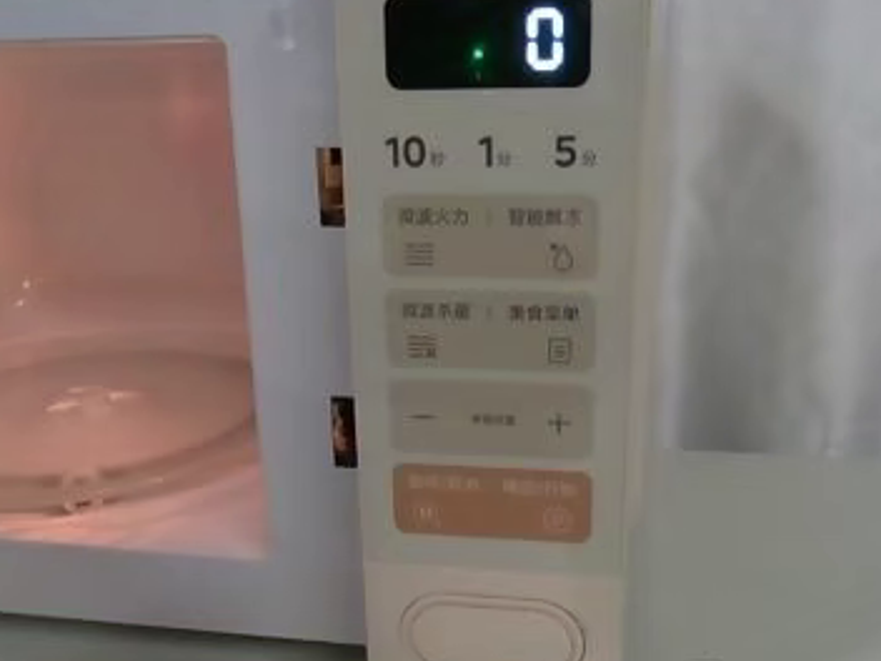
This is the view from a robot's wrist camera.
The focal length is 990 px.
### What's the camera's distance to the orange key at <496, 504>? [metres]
0.291 m.

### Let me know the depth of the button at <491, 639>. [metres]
0.307 m.

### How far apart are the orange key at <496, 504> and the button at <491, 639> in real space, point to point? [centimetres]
4.7 cm.

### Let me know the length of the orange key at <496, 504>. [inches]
2.3 in.

